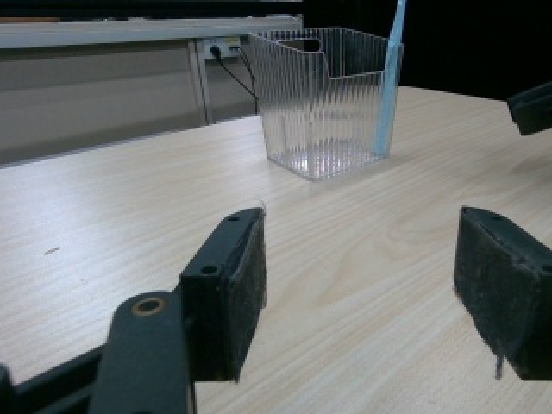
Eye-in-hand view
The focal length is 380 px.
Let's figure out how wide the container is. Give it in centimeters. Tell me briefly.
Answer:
That'd be about 12.2 centimetres.
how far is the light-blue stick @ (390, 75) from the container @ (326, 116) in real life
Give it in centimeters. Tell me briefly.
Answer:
roughly 7.1 centimetres
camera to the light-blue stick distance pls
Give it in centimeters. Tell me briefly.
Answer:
32.1 centimetres, roughly.
